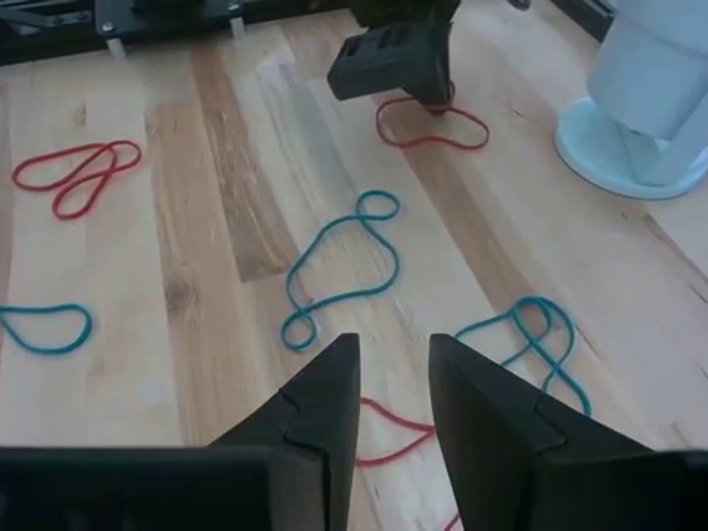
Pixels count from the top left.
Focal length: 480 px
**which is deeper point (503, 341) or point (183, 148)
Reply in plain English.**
Point (183, 148) is further.

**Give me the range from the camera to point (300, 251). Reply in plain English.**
Roughly 29.2 cm from the viewpoint.

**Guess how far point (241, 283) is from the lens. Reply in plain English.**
27.8 cm or so.

